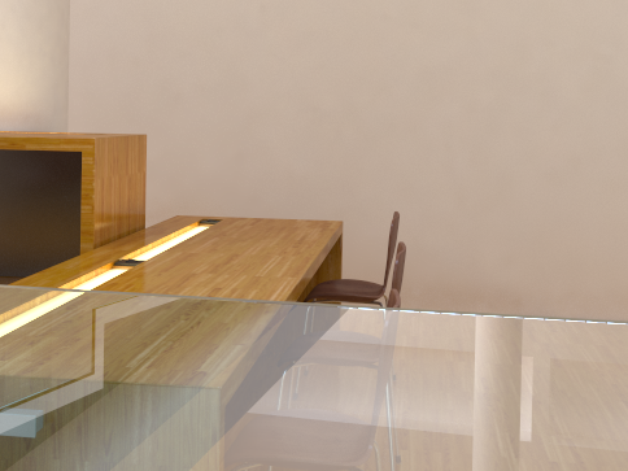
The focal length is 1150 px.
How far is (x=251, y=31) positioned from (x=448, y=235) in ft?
5.15

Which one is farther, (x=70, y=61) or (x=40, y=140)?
(x=70, y=61)

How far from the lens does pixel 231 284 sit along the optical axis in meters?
3.20

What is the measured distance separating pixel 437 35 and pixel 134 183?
2419 millimetres

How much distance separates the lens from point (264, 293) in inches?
120

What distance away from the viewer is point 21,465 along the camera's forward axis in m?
2.00

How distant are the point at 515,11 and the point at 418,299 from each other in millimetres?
1660

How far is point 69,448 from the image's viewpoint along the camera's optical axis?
1.99 m

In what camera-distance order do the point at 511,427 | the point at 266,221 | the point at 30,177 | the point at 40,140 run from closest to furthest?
1. the point at 511,427
2. the point at 40,140
3. the point at 30,177
4. the point at 266,221

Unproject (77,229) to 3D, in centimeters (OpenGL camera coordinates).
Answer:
(-98, 3, -472)

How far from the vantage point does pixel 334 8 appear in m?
6.32

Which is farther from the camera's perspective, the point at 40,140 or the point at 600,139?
the point at 600,139

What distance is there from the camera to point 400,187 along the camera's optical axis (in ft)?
21.0

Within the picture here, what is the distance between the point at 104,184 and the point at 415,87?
2675 mm

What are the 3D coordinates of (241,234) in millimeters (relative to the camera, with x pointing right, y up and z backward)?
(-283, 6, -4514)

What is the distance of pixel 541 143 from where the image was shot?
6296 millimetres

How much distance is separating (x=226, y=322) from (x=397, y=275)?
139 centimetres

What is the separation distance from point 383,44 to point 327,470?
183 inches

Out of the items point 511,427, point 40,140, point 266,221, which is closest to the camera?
point 511,427

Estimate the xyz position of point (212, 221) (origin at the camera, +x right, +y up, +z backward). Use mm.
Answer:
(-449, 63, -5062)

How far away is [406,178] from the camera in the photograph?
6.38 metres

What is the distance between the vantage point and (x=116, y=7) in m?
6.43

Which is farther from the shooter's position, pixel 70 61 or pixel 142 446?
pixel 70 61
